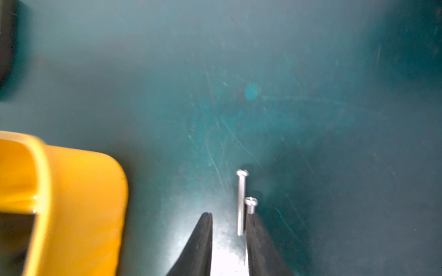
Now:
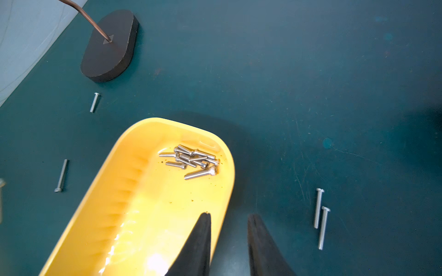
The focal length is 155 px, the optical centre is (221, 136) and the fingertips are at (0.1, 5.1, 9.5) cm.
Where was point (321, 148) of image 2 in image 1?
[243, 103]
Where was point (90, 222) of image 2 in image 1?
out of view
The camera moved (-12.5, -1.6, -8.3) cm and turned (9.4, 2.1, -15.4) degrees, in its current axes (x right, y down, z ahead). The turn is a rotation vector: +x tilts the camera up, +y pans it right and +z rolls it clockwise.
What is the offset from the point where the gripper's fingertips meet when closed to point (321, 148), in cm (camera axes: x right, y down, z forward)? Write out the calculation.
Same point in image 1: (243, 103)
Lens distortion: small
Corrected for the turn = (243, 103) rotated by (-9.4, -2.1, 15.4) degrees = (241, 135)
Parallax in x = 241 - 321 = -80 px
Pixels from centre = 241 - 221 = 20 px
Depth = (focal length × move right - pixels from centre × move ahead) / parallax = (155 × (-12.5) - 20 × (-8.3)) / (-80) = (-1937.5 - (-166)) / (-80) = -1771.5 / (-80) = 22.1 cm
Right of the camera = (x - centre x) × depth / focal length = (321 - 221) × 22.1 / 155 = 14.3 cm
Down from the camera = (y - centre y) × depth / focal length = (148 - 136) × 22.1 / 155 = 1.7 cm
Offset = (right, down, depth) - fingertips = (14.3, 1.7, 22.1) - (0.1, 5.1, 9.5) = (14.2, -3.4, 12.6) cm
Between the fingers? no
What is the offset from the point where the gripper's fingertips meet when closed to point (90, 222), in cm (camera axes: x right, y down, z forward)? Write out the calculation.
Same point in image 1: out of view, so can't triangulate
Depth by eye ≈ 20.0 cm
Right of the camera ≈ -17.0 cm
Down from the camera ≈ 10.3 cm
Offset = (right, down, depth) - fingertips = (-17.0, 10.3, 20.0) - (0.1, 5.1, 9.5) = (-17.1, 5.2, 10.5) cm
Between the fingers? no
